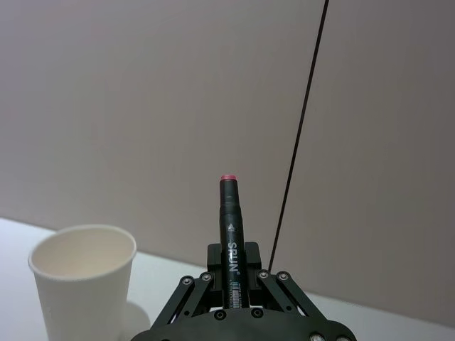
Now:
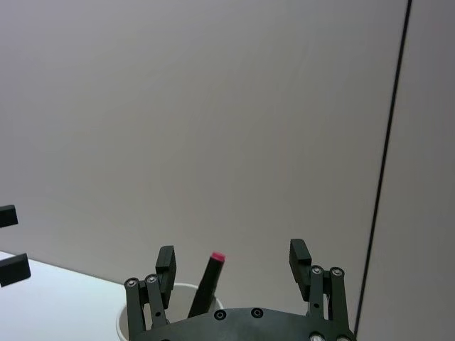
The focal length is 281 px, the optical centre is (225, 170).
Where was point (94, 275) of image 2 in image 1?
[30, 219]
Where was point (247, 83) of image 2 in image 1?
[181, 33]
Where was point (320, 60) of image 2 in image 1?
[249, 17]
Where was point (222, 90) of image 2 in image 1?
[157, 38]
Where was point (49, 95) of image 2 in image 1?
out of view
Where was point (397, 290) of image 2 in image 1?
[301, 229]
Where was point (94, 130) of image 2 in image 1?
[22, 69]
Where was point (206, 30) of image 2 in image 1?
out of view
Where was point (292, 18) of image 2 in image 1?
out of view
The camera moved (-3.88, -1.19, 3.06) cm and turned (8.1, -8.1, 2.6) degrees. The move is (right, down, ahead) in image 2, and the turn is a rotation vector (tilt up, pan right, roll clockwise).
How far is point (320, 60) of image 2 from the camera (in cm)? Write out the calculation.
In image 1: (249, 17)
Lens distortion: small
Without the rotation = (249, 17) rotated by (-8.1, 8.1, -2.6) degrees = (281, 61)
Disparity in x = 281 - 320 = -39 px
Pixels from centre = 281 - 225 = 56 px
Depth = (focal length * move right - pixels from centre * move ahead) / disparity = (281 * (-3.88) - 56 * 3.06) / (-39) = (-1090.28 - 171.36) / (-39) = -1261.64 / (-39) = 32.3 cm
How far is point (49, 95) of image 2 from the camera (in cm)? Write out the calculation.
In image 1: out of view, so can't triangulate
Depth: about 44.8 cm
